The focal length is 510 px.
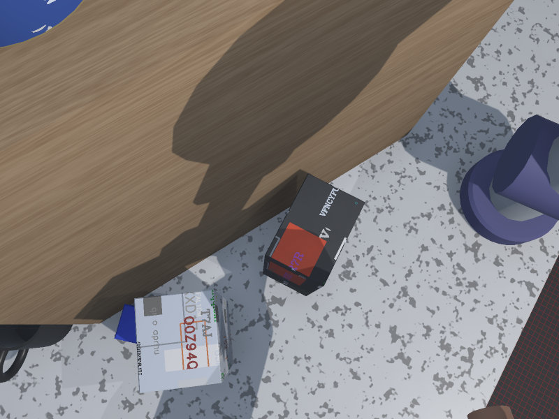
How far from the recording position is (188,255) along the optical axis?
55.3cm

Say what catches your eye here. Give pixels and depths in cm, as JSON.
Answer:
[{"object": "box", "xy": [311, 236], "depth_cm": 46.8}]

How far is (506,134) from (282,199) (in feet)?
1.09

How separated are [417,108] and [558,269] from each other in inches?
49.89

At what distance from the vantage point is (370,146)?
0.60 metres

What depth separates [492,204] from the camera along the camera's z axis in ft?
2.07

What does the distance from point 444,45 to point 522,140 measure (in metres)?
0.20

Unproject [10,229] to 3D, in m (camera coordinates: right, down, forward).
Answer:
(-0.130, 0.010, 0.247)

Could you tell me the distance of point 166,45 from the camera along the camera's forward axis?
198 mm

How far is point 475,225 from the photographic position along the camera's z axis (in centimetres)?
64.4

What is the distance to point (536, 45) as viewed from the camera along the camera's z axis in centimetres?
72.0

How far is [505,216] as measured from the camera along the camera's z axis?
0.63 meters

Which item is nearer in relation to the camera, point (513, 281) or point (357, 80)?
point (357, 80)

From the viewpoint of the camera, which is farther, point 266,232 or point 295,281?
point 266,232

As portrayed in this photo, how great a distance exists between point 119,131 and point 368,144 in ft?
1.31

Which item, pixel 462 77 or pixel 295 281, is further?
pixel 462 77

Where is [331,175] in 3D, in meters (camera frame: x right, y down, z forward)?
(0.064, -0.041, 0.625)

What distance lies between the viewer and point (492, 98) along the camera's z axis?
0.70 meters
